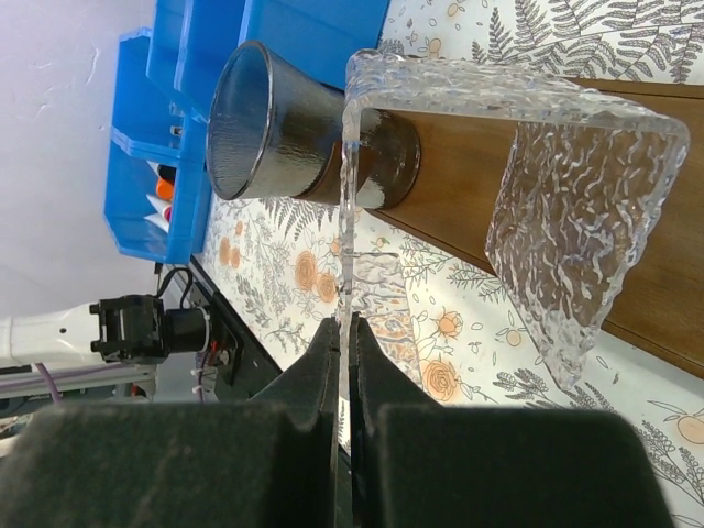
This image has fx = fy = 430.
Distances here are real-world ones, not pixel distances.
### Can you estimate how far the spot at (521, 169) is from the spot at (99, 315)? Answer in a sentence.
I get 51.0 centimeters.

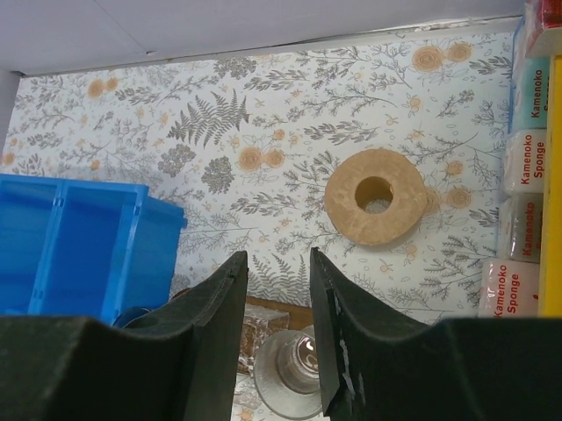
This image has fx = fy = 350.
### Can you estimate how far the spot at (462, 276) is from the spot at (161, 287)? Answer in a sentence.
I get 42.0 centimeters.

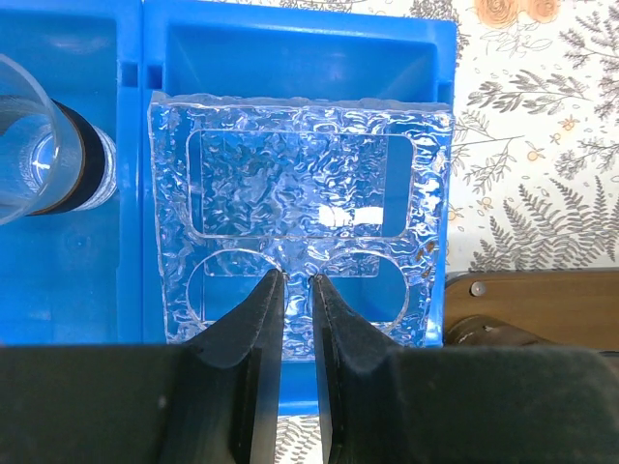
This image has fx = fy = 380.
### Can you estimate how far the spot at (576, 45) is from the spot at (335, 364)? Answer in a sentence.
I get 38.6 centimeters.

